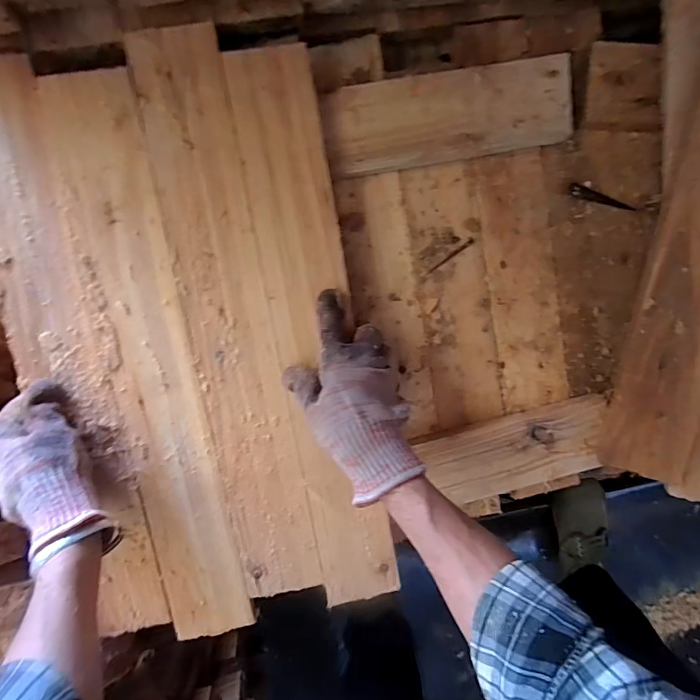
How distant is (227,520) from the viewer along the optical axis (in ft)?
1.31

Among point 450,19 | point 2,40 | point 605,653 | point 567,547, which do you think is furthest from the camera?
point 567,547

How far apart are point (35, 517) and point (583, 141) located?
1.918 ft

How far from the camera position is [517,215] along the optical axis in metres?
0.44

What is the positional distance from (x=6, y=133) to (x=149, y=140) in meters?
0.11

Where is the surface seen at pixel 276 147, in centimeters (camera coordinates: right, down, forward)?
(-6.2, -17.2, 36.7)

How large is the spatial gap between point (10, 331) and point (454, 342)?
0.40 metres

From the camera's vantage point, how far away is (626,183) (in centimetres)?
43.8

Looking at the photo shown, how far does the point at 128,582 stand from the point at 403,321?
357 millimetres

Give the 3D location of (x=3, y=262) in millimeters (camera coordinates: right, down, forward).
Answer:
(-284, -71, 353)

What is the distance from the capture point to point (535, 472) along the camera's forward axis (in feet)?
1.47

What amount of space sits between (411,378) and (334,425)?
139 mm

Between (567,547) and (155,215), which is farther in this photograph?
(567,547)

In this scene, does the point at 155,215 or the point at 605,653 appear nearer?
the point at 605,653

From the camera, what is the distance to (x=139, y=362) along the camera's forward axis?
14.71 inches

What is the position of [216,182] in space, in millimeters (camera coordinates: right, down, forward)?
(-113, -142, 367)

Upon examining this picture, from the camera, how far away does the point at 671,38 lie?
0.39 metres

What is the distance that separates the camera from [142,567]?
0.40 m

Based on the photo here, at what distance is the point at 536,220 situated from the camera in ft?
1.44

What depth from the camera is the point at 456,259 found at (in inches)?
17.12

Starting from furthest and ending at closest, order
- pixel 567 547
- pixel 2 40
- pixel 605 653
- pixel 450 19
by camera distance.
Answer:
pixel 567 547, pixel 450 19, pixel 2 40, pixel 605 653

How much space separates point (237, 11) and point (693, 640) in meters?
1.33

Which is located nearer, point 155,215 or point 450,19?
point 155,215
